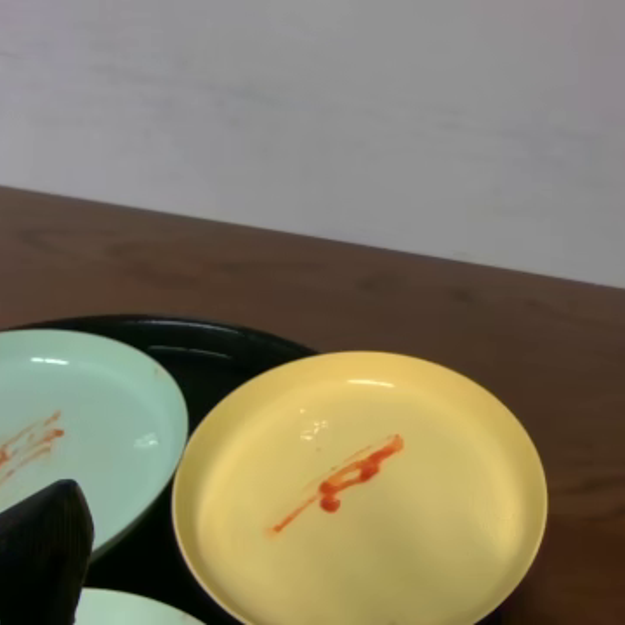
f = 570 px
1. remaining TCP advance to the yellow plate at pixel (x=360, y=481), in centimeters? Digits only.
16.3
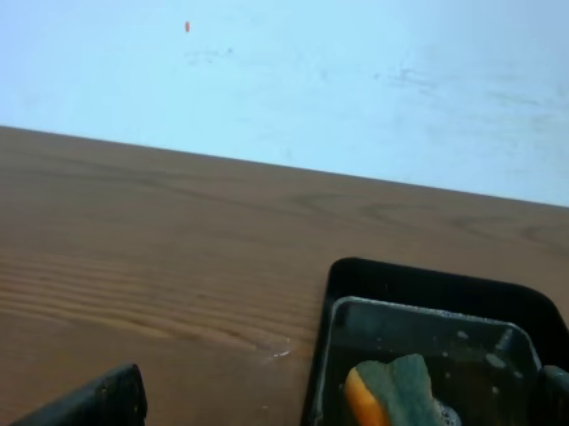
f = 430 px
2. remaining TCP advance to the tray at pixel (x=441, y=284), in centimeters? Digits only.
24.2
